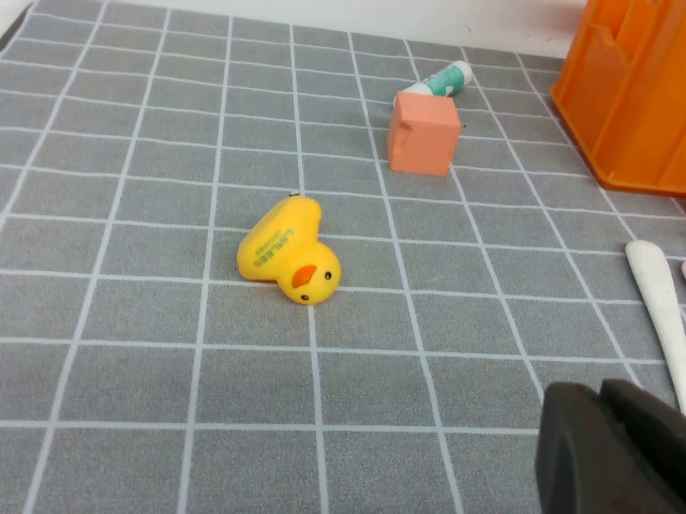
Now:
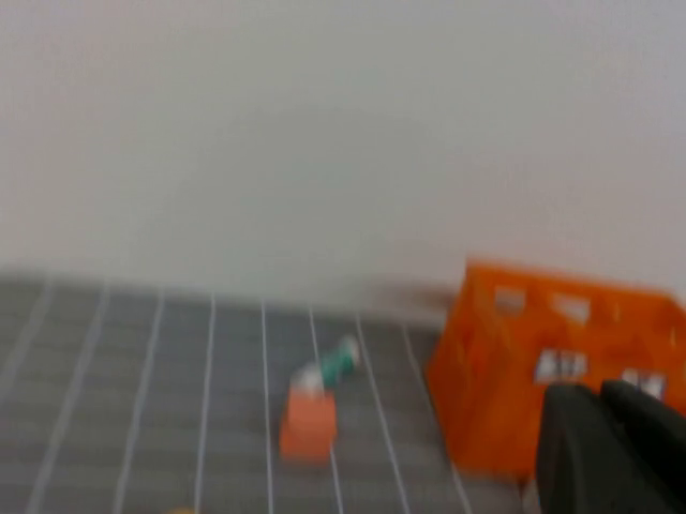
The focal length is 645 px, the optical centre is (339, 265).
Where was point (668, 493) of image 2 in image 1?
on the gripper
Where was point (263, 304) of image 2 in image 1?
[349, 34]
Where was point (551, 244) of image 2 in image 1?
out of view
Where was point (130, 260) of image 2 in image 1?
out of view
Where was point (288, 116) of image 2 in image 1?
out of view
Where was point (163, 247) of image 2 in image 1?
out of view
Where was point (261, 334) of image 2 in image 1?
[350, 60]
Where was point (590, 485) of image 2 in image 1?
on the gripper
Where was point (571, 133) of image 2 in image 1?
out of view
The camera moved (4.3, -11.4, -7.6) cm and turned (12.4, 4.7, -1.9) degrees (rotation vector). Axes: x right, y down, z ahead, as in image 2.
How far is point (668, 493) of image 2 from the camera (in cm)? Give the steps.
In image 1: it moves with the camera, so can't triangulate
Depth by eye ≈ 7.7 cm
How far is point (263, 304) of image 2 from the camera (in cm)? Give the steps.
In image 1: (349, 34)
Lens distortion: small
Corrected for the turn = (349, 34) rotated by (-12.4, -4.7, 1.9) degrees = (302, 182)
Disparity in y = 182 − 304 = -122 px
Pixels from centre = 182 − 265 = -83 px
Depth = (focal length × move down − pixels from centre × move ahead) / disparity = (645 × (-11.4) − (-83) × (-7.6)) / (-122) = (-7353 − 630.8) / (-122) = -7983.8 / (-122) = 65.4 cm
